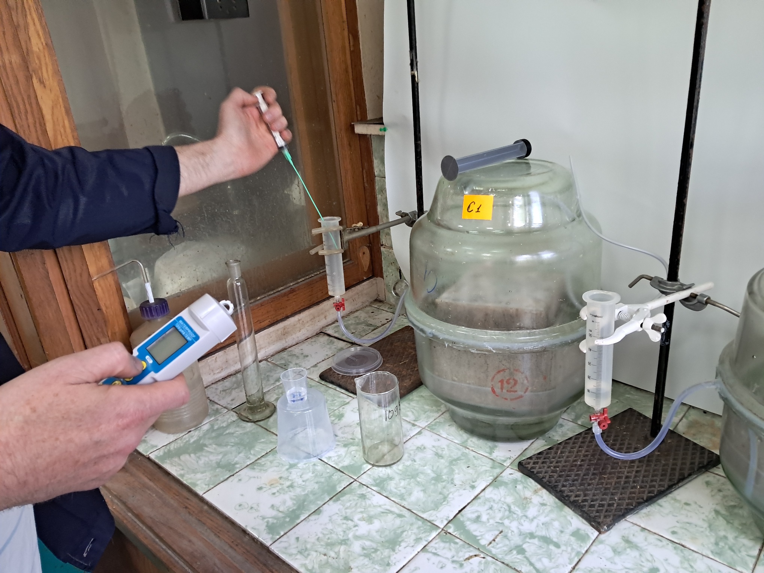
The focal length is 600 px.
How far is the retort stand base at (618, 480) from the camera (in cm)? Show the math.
Opposite edges: (518, 468), (718, 456)
Physical size ≈ 27.2 cm
Size in pixels = √((718 − 518)² + (468 − 456)²) = 200 px
Depth = focal length × physical size / size in pixels = 600 × 27.2 / 200 = 81.6 cm
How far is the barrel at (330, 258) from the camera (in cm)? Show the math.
Opposite edges: (330, 216), (338, 296)
Physical size ≈ 13.7 cm
Size in pixels = √((338 − 330)² + (296 − 216)²) = 80 px
Depth = focal length × physical size / size in pixels = 600 × 13.7 / 80 = 102.8 cm
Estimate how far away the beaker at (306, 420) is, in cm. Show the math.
Opposite edges: (302, 367), (302, 461)
Physical size ≈ 14.1 cm
Size in pixels = 461 − 367 = 94 px
Depth = focal length × physical size / size in pixels = 600 × 14.1 / 94 = 90.0 cm
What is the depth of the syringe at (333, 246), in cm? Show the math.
Opposite edges: (330, 216), (337, 296)
Physical size ≈ 13.6 cm
Size in pixels = √((337 − 330)² + (296 − 216)²) = 80 px
Depth = focal length × physical size / size in pixels = 600 × 13.6 / 80 = 102.0 cm
